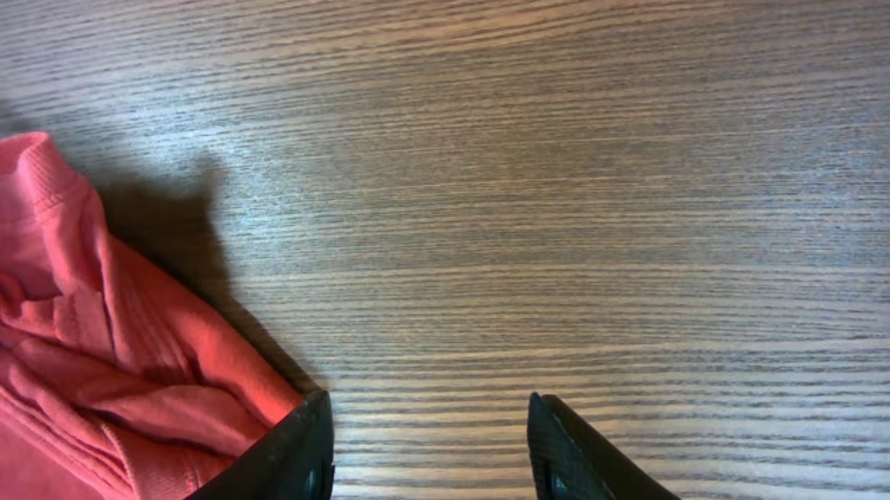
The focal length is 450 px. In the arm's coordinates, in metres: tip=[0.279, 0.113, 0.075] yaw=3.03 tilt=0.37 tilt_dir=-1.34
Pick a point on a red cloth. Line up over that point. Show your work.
Red cloth: pixel (143, 395)
Where the gripper would land: (469, 317)
Error right in the image ≈ -0.128 m
Error up in the image ≈ -0.031 m
Image right, in the arm's axes = (cos(yaw), sin(yaw)) = (cos(3.03), sin(3.03)) = (-0.994, 0.111)
Image up, in the arm's axes = (-sin(yaw), cos(yaw)) = (-0.111, -0.994)
Move = error right × image right + error up × image up = -0.128 × (-0.994, 0.111) + (-0.031) × (-0.111, -0.994) = (0.131, 0.017) m
New position = tip + move = (0.279, 0.113) + (0.131, 0.017) = (0.410, 0.130) m
Length of the move = √(0.131² + 0.017²) = 0.132 m
Lined up already (within 0.02 m)? 0.132 ≥ 0.02, so no
